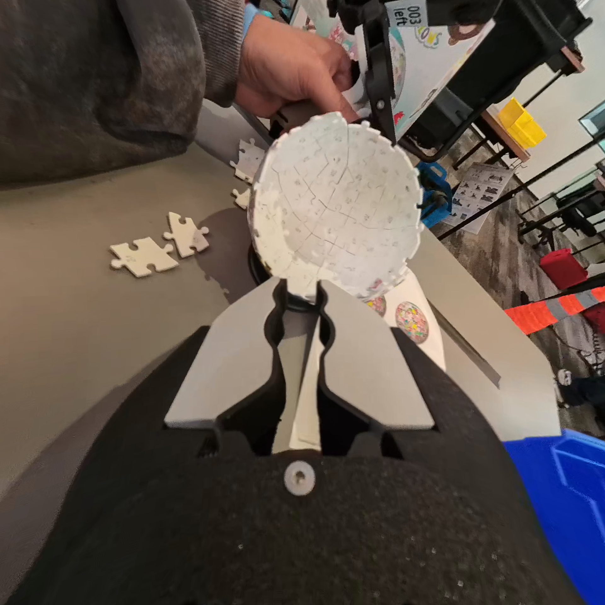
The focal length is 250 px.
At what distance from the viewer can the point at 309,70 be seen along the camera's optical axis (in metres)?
0.200

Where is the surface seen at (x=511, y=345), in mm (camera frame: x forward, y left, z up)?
(405, -334, -68)

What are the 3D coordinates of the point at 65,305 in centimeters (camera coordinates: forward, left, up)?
(14.4, 13.4, -0.2)

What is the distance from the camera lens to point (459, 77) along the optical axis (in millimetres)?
1142

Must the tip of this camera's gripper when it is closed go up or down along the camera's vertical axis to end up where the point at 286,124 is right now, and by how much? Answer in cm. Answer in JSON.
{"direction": "up", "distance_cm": 16.9}

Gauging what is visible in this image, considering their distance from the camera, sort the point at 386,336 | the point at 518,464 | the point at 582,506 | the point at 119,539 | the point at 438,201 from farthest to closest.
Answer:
the point at 438,201, the point at 518,464, the point at 582,506, the point at 386,336, the point at 119,539

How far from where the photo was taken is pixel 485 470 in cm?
5.4

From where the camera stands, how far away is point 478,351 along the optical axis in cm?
34.7

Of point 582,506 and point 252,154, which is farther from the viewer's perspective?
point 252,154

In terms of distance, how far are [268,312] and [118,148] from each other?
7.59 inches

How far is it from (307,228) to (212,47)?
0.506 feet

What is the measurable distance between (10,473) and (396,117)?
0.441 meters

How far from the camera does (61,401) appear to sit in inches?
4.98

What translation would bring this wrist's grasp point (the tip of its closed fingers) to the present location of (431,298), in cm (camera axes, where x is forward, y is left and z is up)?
(20.3, -17.7, -0.5)

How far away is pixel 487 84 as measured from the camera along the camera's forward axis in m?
1.142

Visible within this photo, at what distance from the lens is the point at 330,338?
0.308 feet

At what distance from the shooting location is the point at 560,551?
14.1 cm

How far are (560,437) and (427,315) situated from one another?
0.143m

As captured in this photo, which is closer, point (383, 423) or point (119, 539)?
point (119, 539)

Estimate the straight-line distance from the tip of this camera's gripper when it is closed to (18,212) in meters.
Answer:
0.175

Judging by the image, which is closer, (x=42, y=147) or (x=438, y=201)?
(x=42, y=147)

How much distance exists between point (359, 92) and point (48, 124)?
0.230 meters

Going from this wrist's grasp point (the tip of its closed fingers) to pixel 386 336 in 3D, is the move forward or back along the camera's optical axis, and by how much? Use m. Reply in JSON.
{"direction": "back", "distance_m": 0.053}

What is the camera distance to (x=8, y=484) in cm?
10.8

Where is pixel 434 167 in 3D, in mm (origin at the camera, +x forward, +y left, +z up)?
(1899, -986, 1008)

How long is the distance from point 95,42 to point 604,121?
1.770 metres

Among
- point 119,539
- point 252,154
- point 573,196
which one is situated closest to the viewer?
point 119,539
